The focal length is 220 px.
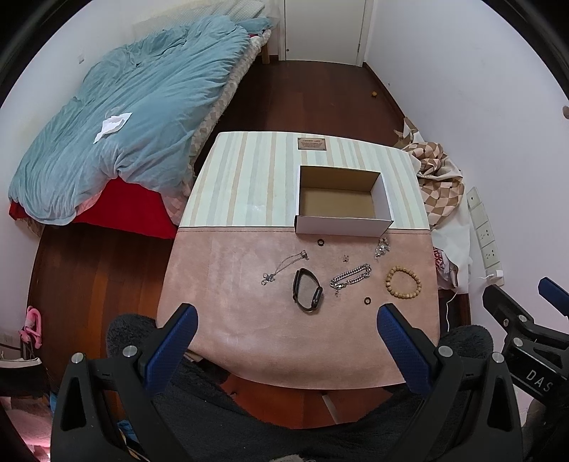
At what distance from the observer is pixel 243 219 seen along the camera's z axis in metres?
0.45

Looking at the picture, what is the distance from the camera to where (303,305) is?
14.83 inches

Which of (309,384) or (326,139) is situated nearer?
(309,384)

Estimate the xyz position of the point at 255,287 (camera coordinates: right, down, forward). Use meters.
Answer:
(-0.056, 0.084, 0.391)

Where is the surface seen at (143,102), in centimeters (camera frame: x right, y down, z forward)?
(-40.1, -39.3, 42.4)

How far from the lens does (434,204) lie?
29.91 inches

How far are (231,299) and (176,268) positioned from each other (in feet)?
0.44

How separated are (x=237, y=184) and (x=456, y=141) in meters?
1.05

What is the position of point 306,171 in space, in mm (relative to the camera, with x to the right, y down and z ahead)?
(42, -145, 438)

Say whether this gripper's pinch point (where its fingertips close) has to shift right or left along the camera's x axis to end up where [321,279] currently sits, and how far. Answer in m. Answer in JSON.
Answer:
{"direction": "right", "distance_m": 0.066}

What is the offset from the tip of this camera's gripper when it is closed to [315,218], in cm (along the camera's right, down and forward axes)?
(5.2, -7.5, 24.8)

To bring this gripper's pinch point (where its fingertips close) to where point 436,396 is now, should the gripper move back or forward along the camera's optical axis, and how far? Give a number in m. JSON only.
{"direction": "back", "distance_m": 0.087}

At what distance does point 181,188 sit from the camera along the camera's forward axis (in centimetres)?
53.3

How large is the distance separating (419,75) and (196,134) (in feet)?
4.58

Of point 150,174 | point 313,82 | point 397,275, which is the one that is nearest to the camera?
point 397,275

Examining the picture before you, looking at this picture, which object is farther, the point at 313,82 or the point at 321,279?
the point at 313,82

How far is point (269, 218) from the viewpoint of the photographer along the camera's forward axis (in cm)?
45.0

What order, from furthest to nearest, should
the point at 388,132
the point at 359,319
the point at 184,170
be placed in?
the point at 388,132, the point at 184,170, the point at 359,319

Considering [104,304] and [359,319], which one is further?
[104,304]

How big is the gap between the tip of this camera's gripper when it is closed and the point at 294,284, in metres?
0.26

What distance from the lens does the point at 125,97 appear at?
1.860ft

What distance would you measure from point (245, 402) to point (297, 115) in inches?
63.54

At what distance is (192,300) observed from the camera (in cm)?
37.7

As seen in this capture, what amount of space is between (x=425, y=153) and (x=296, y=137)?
0.63m

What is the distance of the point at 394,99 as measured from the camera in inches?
52.36

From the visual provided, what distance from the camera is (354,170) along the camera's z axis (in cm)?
41.9

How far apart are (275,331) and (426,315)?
0.995ft
